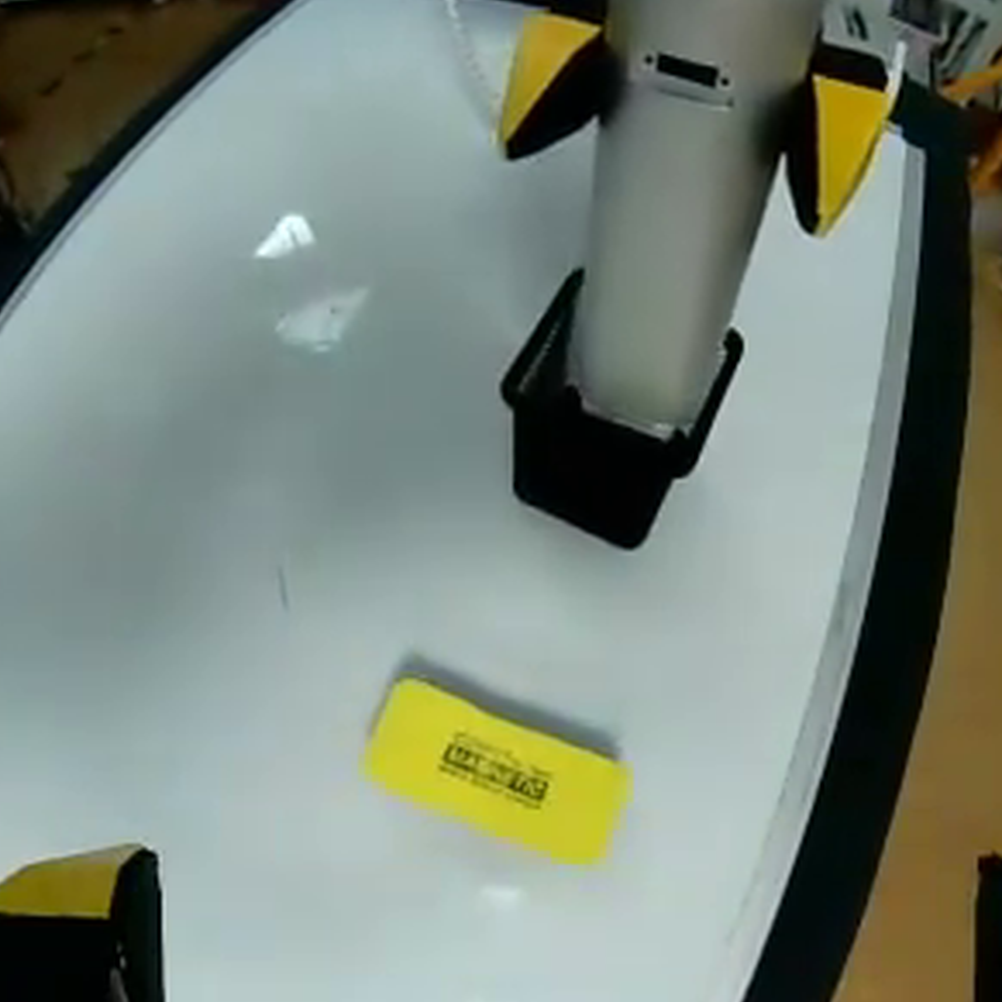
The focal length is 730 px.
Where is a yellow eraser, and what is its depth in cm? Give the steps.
Position in the image: (449, 755)
Edges: (375, 724), (614, 822)
Span in the image = √((614 - 375)² + (822 - 724)²) = 258 px
Real span ≈ 11.0 cm
Distance = focal length × real span / span in the image = 730 × 11.0 / 258 = 31.1 cm
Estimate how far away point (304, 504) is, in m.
0.353
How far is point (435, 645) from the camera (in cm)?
33.5
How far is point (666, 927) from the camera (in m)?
0.300
